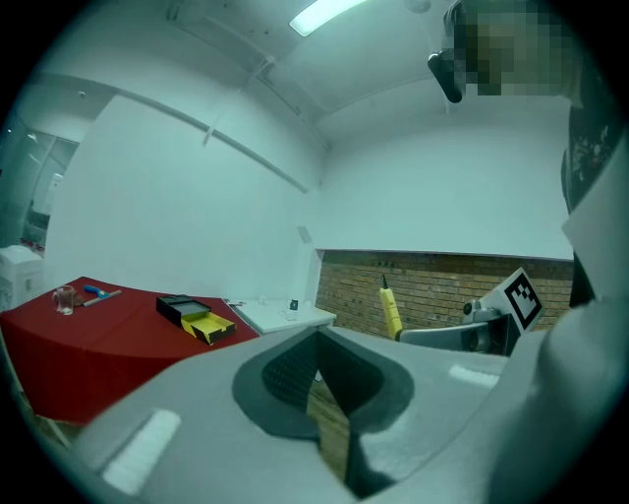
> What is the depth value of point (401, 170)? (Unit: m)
1.277 metres
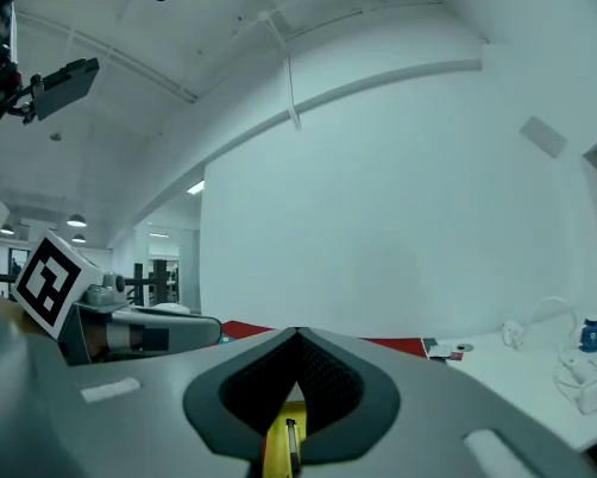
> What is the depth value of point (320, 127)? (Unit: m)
1.019 metres
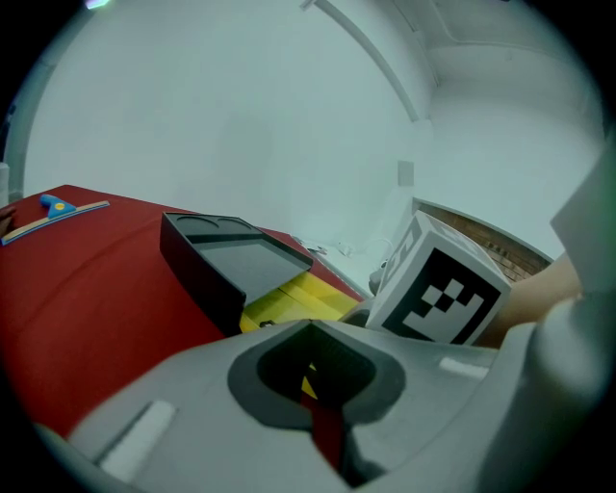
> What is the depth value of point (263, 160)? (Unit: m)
0.567 metres
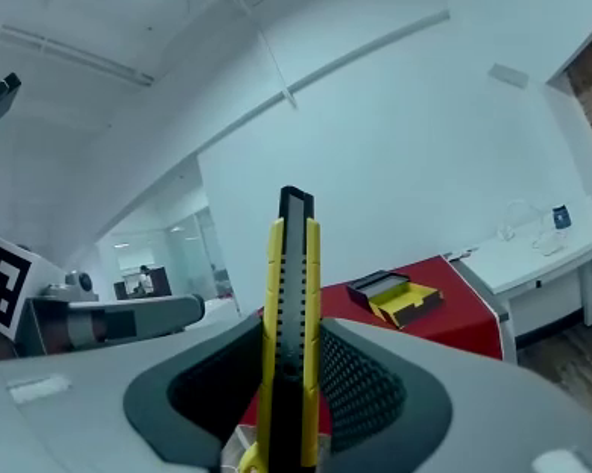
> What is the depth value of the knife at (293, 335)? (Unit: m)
0.110 metres
